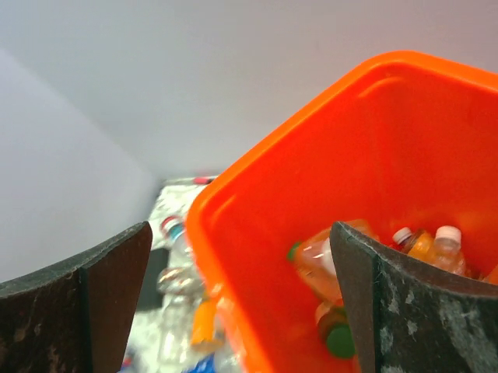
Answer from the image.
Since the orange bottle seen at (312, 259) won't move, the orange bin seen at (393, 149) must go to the left in the image to meet it.
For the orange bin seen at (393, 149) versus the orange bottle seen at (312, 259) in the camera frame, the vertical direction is up.
